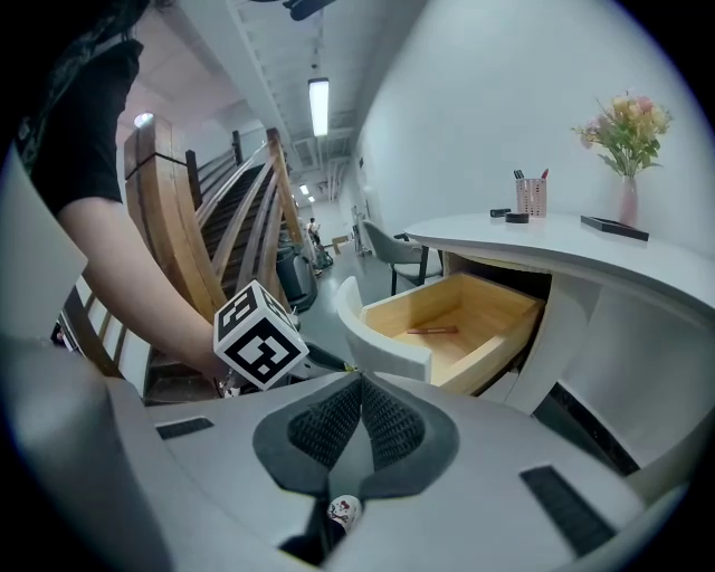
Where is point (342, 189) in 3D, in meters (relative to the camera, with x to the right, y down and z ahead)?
(-0.491, -2.640, 4.235)

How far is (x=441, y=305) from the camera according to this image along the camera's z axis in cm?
41.2

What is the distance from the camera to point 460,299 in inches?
16.68

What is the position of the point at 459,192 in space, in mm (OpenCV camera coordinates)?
(607, -572, 872)

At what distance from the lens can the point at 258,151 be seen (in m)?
1.272

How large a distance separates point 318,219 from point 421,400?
4.926 m

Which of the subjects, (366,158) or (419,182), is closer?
(419,182)

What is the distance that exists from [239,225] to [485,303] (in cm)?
118.4

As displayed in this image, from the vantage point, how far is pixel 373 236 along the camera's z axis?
1.020 m

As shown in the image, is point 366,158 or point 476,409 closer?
point 476,409

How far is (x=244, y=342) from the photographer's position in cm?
13.5

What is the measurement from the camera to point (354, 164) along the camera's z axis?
3.216 metres

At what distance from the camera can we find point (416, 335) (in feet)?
1.266

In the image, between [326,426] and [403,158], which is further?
[403,158]

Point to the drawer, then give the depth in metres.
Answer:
(458, 317), 0.399 metres

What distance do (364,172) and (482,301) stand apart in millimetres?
3168

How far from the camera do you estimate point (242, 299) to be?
165mm

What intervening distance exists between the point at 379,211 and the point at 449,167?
6.086 feet
